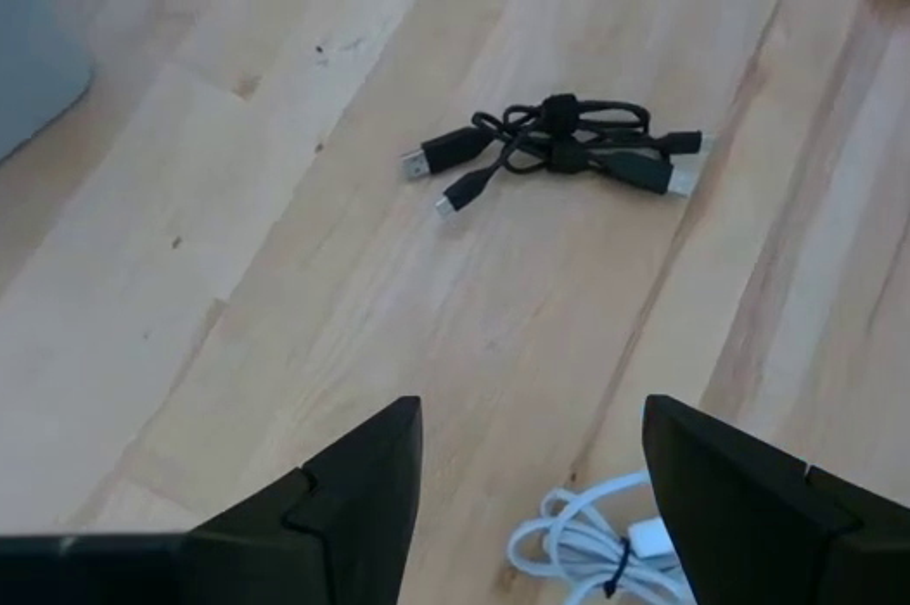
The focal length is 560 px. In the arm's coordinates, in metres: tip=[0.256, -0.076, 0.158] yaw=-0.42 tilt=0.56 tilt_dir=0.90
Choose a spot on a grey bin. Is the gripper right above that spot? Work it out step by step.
Grey bin: pixel (7, 70)
Where the gripper would land: (448, 419)
Offset right in the image ≈ -0.198 m
Offset up in the image ≈ 0.152 m
Image right, in the arm's axes = (cos(yaw), sin(yaw)) = (cos(-0.42), sin(-0.42)) = (0.913, -0.408)
Image up, in the arm's axes = (-sin(yaw), cos(yaw)) = (0.408, 0.913)
Move = offset right × image right + offset up × image up = -0.198 × (0.913, -0.408) + 0.152 × (0.408, 0.913) = (-0.119, 0.220) m
Goal = tip + move = (0.256, -0.076) + (-0.119, 0.220) = (0.137, 0.144) m
Distance to move = √((-0.119)² + 0.220²) = 0.250 m
Lined up (within 0.02 m)? 0.250 ≥ 0.02, so no
